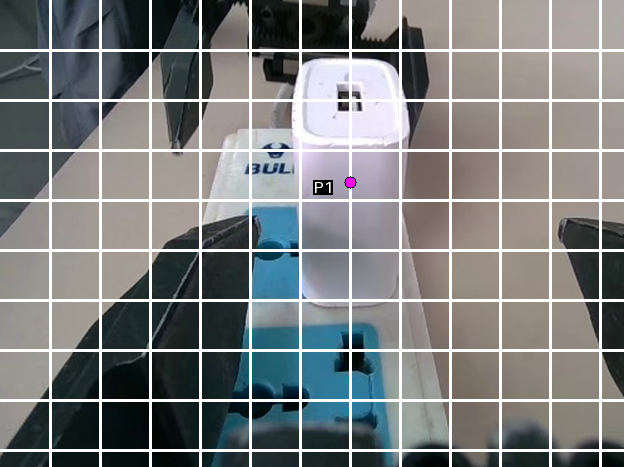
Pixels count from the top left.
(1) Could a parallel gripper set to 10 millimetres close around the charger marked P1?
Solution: no
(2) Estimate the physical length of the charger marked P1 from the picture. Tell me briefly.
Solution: I'd put the charger marked P1 at 62 millimetres.
